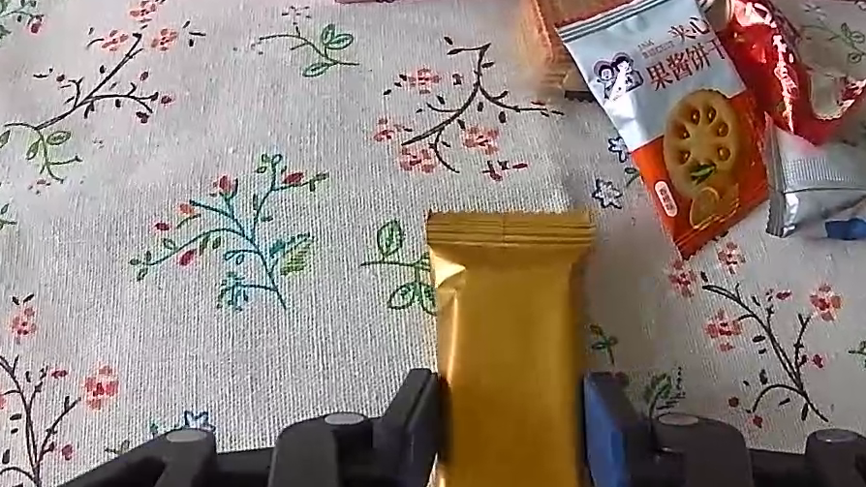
1. Once the image is turned upside down by a half-turn rotation, is the orange biscuit packet at pixel (652, 60) on the right or left of the silver packet at pixel (830, 191)?
Right
2. With zero at the image's left edge, would a horizontal ruler reading at the orange biscuit packet at pixel (652, 60) exceed one at the silver packet at pixel (830, 191)?
No
